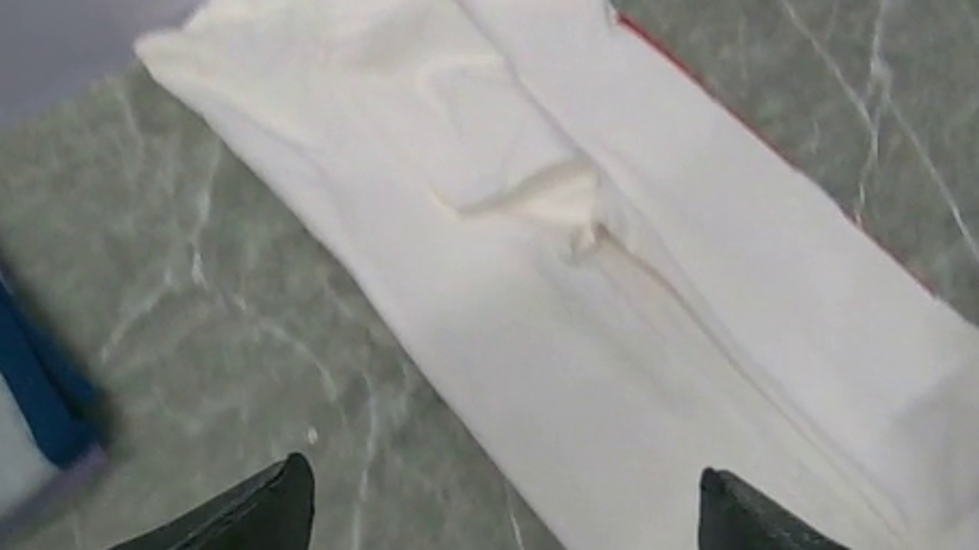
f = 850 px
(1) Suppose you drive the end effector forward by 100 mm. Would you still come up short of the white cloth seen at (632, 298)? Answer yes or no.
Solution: yes
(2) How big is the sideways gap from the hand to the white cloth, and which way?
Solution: Maybe 55 mm to the right.
